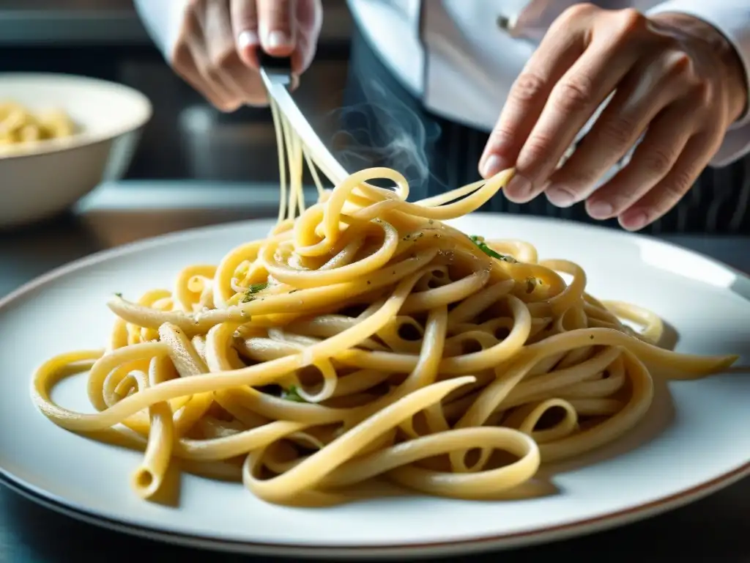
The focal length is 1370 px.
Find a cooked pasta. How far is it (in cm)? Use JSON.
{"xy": [368, 352], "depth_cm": 42.0}
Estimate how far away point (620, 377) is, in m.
0.45
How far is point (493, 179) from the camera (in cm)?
44.9
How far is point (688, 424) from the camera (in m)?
0.41
